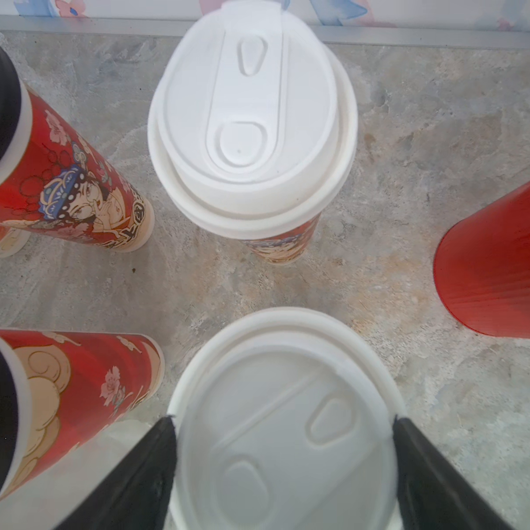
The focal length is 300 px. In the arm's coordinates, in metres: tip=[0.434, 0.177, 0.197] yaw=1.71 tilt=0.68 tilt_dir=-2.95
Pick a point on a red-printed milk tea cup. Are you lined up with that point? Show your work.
Red-printed milk tea cup: at (283, 449)
Spot straight below the gripper: (293, 426)
Error right in the image ≈ -0.004 m
Error up in the image ≈ -0.008 m
Image right, in the arm's axes = (cos(yaw), sin(yaw)) = (cos(1.71), sin(1.71)) = (-0.139, 0.990)
Image up, in the arm's axes = (-sin(yaw), cos(yaw)) = (-0.990, -0.139)
Move = error right * image right + error up * image up = -0.004 * (-0.139, 0.990) + (-0.008) * (-0.990, -0.139) = (0.008, -0.003) m
Target = tip + move = (0.434, 0.177) + (0.008, -0.003) = (0.442, 0.174) m
Length of the move = sqrt(0.008^2 + (-0.003)^2) = 0.009 m
Lined up (within 0.02 m)? 0.009 < 0.02, so yes
